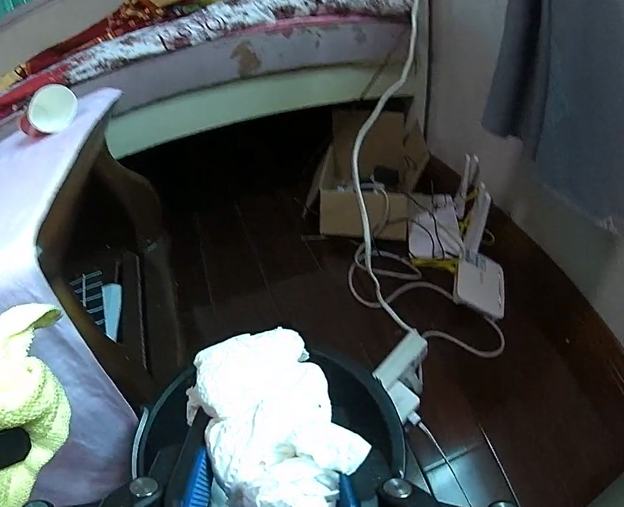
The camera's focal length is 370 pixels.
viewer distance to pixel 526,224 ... 29 in.
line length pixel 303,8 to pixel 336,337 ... 28 in.
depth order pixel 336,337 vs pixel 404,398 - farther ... Pixel 336,337.
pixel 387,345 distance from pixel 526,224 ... 17 in.
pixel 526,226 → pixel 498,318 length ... 10 in.
